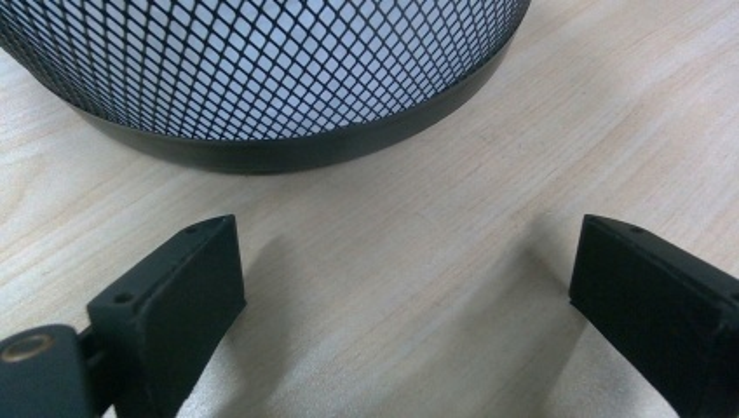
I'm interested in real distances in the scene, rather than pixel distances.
How much is the distance from the spot at pixel (699, 37) to the spot at pixel (169, 143)? Roughly 9.6 inches
Judging from the image, how far is the spot at pixel (593, 302) from the spot at pixel (264, 281)? Roughly 3.9 inches
Is the spot at pixel (190, 380) less than 6 inches from the camera? Answer yes or no. Yes
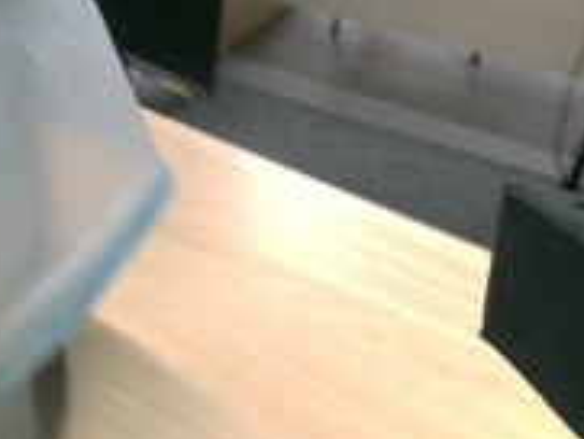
How much is the distance from the spot at pixel (20, 311) to the spot at pixel (53, 72)? Roughly 3.5 inches
Judging from the image, how far is the spot at pixel (27, 237) from the spot at pixel (521, 20)? Roughly 61.3 inches
Is the spot at pixel (521, 20) less than 50 inches from the camera? Answer yes or no. No
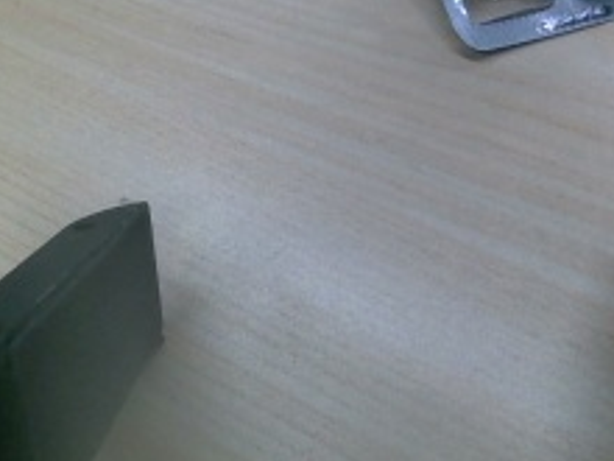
How much is the distance from the spot at pixel (79, 375) to the spot at pixel (93, 1)? Roughly 3.9 inches
Judging from the image, how far is the spot at pixel (311, 456) from the spot at pixel (255, 241)? Roughly 1.5 inches
Is the spot at pixel (255, 241) less than 2.2 inches from the camera? Answer yes or no. No
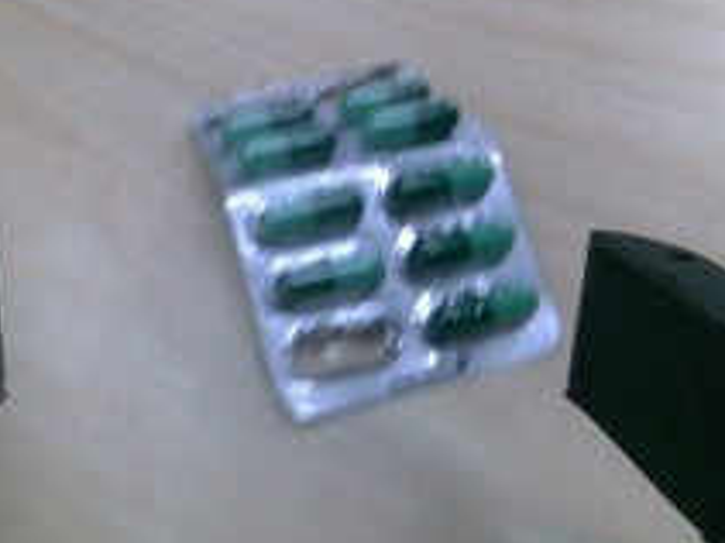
How much is the distance from the spot at pixel (534, 345) to the spot at pixel (321, 451)? Roughly 1.9 inches
Judging from the image, how far is the spot at pixel (87, 493) from the spot at pixel (482, 331)? Roughly 3.1 inches
Is the spot at pixel (482, 331) less than 4 inches from the camera? Answer yes or no. No
